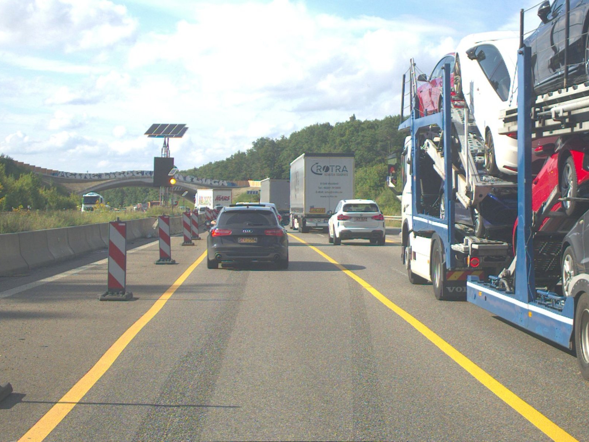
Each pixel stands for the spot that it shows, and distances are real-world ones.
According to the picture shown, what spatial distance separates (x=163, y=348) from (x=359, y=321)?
149 inches

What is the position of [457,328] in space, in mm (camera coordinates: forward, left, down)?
(15576, -2007, 1309)

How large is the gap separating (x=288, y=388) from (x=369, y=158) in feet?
174

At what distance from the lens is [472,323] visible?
52.6 feet

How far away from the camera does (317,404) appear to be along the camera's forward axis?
9.67 m

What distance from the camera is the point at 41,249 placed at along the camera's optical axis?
1162 inches

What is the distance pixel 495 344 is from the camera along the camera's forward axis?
45.1 ft

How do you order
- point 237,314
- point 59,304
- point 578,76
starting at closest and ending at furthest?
point 578,76 → point 237,314 → point 59,304

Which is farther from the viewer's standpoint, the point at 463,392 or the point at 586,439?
the point at 463,392

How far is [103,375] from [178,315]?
578 centimetres

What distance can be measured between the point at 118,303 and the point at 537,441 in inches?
441

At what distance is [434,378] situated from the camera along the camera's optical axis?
441 inches

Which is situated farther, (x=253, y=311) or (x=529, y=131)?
(x=253, y=311)

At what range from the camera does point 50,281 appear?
24.0 m

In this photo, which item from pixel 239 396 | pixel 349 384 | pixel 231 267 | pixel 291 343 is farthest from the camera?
pixel 231 267

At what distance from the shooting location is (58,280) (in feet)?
78.9

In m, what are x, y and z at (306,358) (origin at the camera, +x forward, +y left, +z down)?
(12.31, -0.12, 1.33)

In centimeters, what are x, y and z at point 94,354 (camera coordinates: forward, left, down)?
(1255, 199, 132)

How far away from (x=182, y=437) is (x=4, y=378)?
10.7 ft

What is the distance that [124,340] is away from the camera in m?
13.8

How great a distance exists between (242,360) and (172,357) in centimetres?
78

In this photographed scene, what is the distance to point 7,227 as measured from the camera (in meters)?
27.6

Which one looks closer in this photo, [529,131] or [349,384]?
[349,384]
